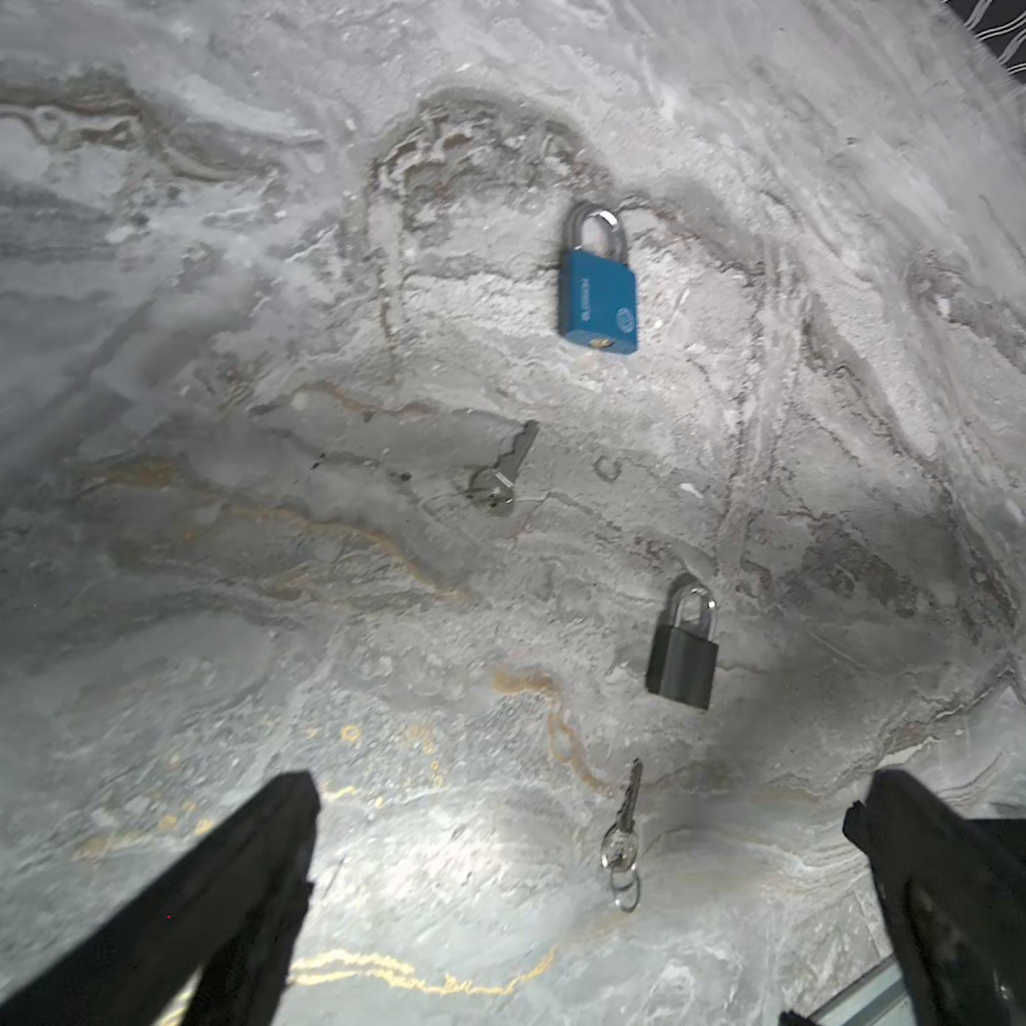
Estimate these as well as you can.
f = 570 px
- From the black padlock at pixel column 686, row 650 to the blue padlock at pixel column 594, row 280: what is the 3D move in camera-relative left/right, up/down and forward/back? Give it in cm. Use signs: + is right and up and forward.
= (-4.0, +15.1, -0.7)
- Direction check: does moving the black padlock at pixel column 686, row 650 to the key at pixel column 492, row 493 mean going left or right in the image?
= left
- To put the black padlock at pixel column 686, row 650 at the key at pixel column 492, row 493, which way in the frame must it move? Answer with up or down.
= up
